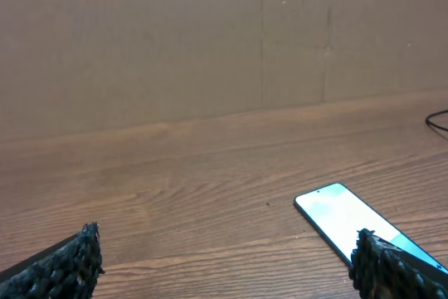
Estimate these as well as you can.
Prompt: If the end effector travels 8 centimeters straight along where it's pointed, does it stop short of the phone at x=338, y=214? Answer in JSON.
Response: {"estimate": true}

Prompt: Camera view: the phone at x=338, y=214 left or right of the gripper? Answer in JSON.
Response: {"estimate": "right"}

